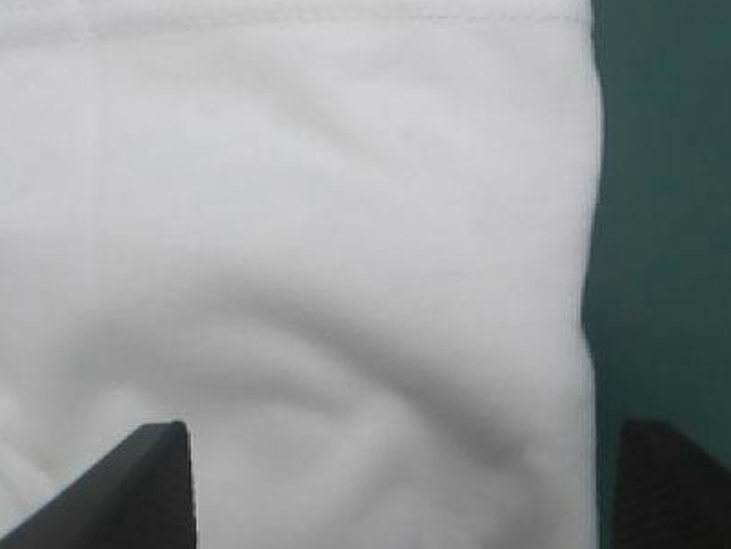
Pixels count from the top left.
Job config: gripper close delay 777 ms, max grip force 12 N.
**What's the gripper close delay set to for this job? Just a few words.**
777 ms

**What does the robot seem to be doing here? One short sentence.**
It seems to be handling a piece of fabric laid on a flat surface.

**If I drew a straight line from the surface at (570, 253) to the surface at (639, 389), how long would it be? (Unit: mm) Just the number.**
32

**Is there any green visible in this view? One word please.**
Yes

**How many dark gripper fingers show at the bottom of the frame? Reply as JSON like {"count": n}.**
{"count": 2}

